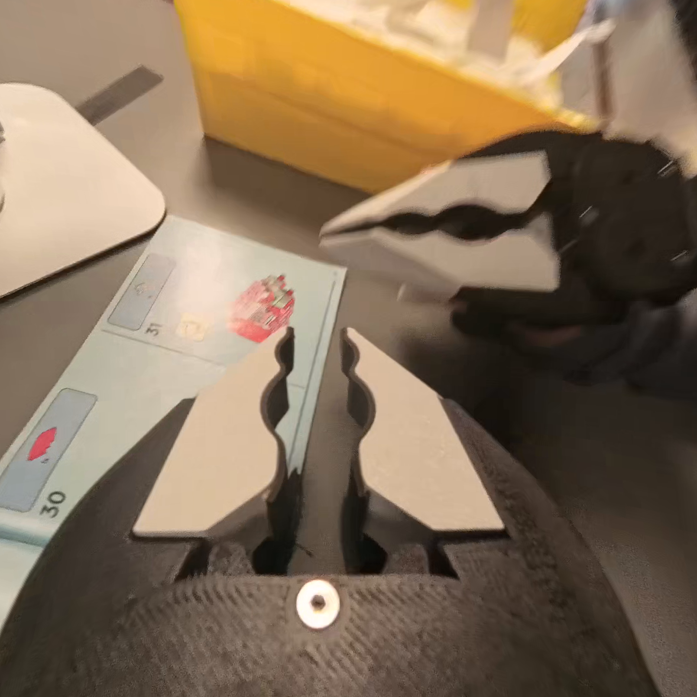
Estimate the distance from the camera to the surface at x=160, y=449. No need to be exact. I'd say 8 centimetres.
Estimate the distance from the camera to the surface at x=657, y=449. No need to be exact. I'd say 25 centimetres.
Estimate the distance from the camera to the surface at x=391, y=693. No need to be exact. I'd say 4 centimetres.
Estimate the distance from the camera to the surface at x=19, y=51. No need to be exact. I'd say 26 centimetres.
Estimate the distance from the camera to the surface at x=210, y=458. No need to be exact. I'd say 7 centimetres.
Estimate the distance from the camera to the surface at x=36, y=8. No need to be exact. I'd say 30 centimetres.
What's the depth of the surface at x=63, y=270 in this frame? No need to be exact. Estimated at 19 centimetres.
